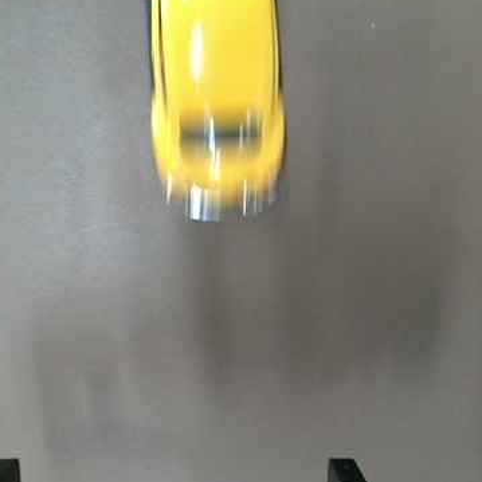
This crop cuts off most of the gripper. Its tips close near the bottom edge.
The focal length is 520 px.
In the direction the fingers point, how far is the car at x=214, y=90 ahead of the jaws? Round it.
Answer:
1cm
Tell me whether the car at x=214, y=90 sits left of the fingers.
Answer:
nope
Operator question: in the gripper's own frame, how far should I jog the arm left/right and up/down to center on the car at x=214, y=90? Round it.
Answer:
right: 1cm and up: 12cm
